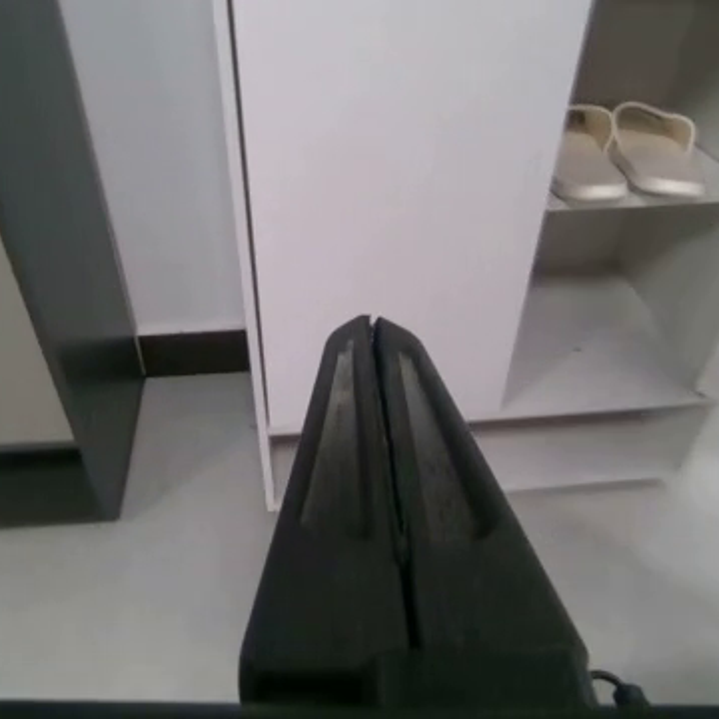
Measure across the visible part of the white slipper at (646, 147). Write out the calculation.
Physical span ≈ 7.7 cm
Edge pixels: (612, 145), (694, 152)
Span in the image = sqrt((694 - 612)^2 + (152 - 145)^2) = 82 px
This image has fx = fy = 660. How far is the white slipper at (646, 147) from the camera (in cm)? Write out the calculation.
Depth = focal length * physical span / span in the image = 660 * 7.7 / 82 = 62.0 cm
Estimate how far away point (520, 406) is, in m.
0.662
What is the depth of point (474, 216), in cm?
50.3
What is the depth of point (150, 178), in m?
0.726
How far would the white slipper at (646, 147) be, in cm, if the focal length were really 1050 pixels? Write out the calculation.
Depth = focal length * physical span / span in the image = 1050 * 7.7 / 82 = 98.6 cm
